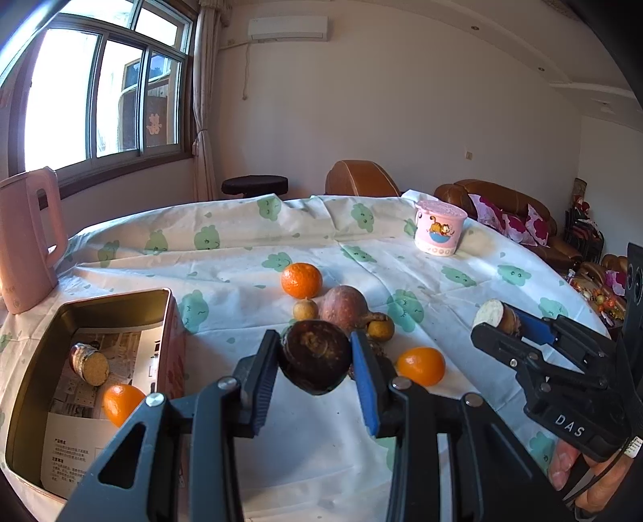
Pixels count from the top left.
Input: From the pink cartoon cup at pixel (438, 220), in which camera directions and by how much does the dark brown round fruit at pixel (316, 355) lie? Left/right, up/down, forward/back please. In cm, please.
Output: left: 21.3 cm, down: 12.9 cm, back: 27.4 cm
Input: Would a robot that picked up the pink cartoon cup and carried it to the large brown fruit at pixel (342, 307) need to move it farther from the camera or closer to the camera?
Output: closer
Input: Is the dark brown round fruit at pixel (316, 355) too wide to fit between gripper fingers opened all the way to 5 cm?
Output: nope
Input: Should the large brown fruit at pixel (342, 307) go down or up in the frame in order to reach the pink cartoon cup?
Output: up
